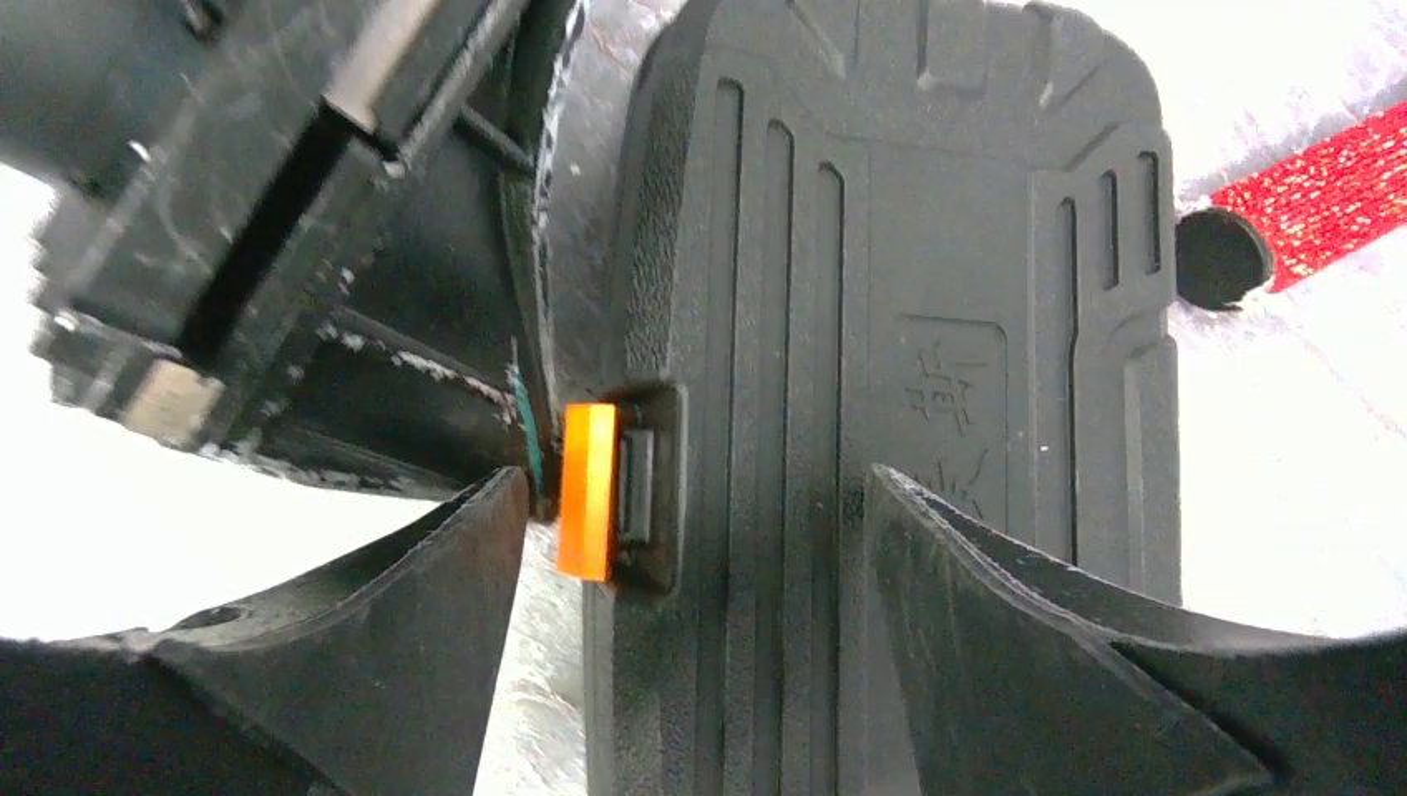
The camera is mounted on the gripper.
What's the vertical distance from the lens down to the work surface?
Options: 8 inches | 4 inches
8 inches
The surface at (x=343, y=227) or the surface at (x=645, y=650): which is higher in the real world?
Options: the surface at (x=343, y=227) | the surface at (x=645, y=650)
the surface at (x=343, y=227)
